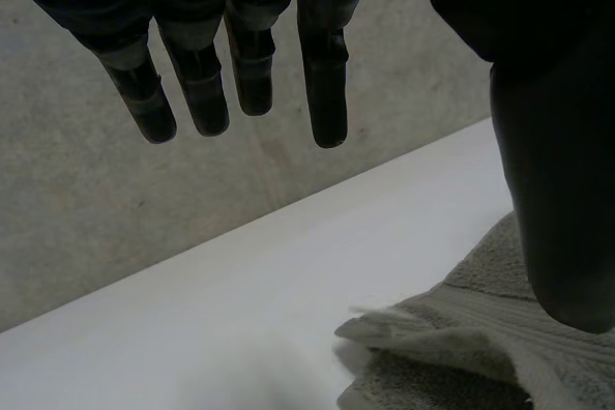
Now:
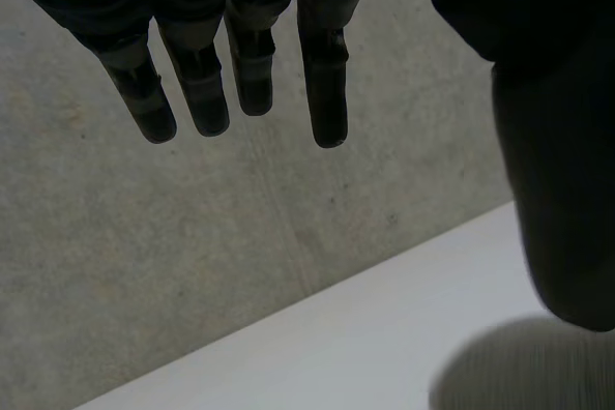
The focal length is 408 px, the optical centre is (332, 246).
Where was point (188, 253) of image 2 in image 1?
[146, 160]
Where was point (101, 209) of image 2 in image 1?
[45, 108]
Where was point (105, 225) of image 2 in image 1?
[50, 125]
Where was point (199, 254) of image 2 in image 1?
[158, 162]
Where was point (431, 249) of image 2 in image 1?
[400, 164]
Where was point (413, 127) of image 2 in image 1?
[386, 34]
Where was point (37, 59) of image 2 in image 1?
out of view
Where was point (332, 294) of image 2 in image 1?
[299, 207]
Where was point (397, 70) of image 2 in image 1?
out of view
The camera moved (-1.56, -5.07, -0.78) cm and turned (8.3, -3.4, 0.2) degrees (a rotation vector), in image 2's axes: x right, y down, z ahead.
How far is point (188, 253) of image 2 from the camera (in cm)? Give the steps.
Same point in image 1: (146, 160)
Lens distortion: small
Without the rotation = (146, 160) rotated by (-8.3, 3.4, -0.2) degrees = (178, 222)
Disparity in y = 222 − 253 = -31 px
Pixels from centre = 222 − 246 = -24 px
Depth = (focal length × move down − pixels from centre × move ahead) / disparity = (408 × (-5.07) − (-24) × (-0.78)) / (-31) = (-2068.56 − 18.72) / (-31) = -2087.28 / (-31) = 67.3 cm
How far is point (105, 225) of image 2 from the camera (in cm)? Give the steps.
Same point in image 1: (50, 125)
Lens distortion: small
Without the rotation = (50, 125) rotated by (-8.3, 3.4, -0.2) degrees = (92, 191)
Disparity in y = 191 − 225 = -34 px
Pixels from centre = 191 − 246 = -55 px
Depth = (focal length × move down − pixels from centre × move ahead) / disparity = (408 × (-5.07) − (-55) × (-0.78)) / (-34) = (-2068.56 − 42.9) / (-34) = -2111.46 / (-34) = 62.1 cm
